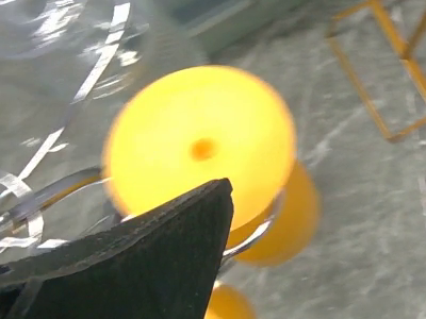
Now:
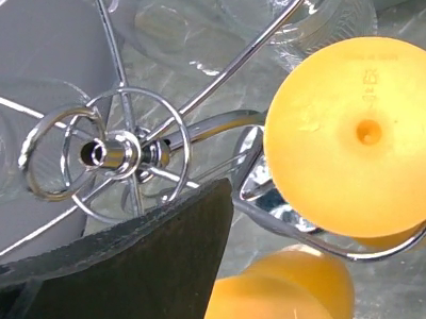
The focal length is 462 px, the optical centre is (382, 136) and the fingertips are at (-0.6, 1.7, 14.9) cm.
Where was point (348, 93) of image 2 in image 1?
[177, 120]
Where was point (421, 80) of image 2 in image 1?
[239, 92]
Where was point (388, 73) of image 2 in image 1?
[208, 94]
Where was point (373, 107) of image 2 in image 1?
[204, 126]
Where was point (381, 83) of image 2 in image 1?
[204, 104]
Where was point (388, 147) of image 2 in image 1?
[226, 155]
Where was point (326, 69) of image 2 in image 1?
[151, 105]
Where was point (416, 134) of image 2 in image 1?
[247, 138]
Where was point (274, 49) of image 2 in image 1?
[107, 103]
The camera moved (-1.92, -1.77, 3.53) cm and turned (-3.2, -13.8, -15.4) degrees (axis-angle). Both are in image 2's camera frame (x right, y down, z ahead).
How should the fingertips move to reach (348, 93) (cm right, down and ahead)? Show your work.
In image 1: (177, 120)
Lens distortion: small
Without the rotation = (177, 120) rotated by (3.2, 13.8, 15.4) degrees = (311, 60)
Shift in x = 311 - 348 = -37 px
Pixels from centre = 311 - 382 = -71 px
Depth = (focal length * move right - pixels from centre * move ahead) / shift = (462 * (-1.92) - (-71) * 3.53) / (-37) = (-887.04 - (-250.63)) / (-37) = -636.41 / (-37) = 17.2 cm
Right of the camera = (x - centre x) * depth / focal length = (348 - 382) * 17.2 / 462 = -1.3 cm
Down from the camera = (y - centre y) * depth / focal length = (93 - 136) * 17.2 / 462 = -1.6 cm
Offset = (right, down, depth) - fingertips = (-1.3, -1.6, 17.2) - (-0.6, 1.7, 14.9) = (-0.7, -3.3, 2.3) cm
Between the fingers? no
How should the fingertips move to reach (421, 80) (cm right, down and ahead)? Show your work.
In image 1: (239, 92)
Lens distortion: small
Without the rotation = (239, 92) rotated by (3.2, 13.8, 15.4) degrees = (372, 48)
Shift in x = 372 - 421 = -49 px
Pixels from centre = 372 - 382 = -10 px
Depth = (focal length * move right - pixels from centre * move ahead) / shift = (462 * (-1.92) - (-10) * 3.53) / (-49) = (-887.04 - (-35.3)) / (-49) = -851.74 / (-49) = 17.4 cm
Right of the camera = (x - centre x) * depth / focal length = (421 - 382) * 17.4 / 462 = 1.5 cm
Down from the camera = (y - centre y) * depth / focal length = (80 - 136) * 17.4 / 462 = -2.1 cm
Offset = (right, down, depth) - fingertips = (1.5, -2.1, 17.4) - (-0.6, 1.7, 14.9) = (2.1, -3.8, 2.5) cm
Between the fingers? no
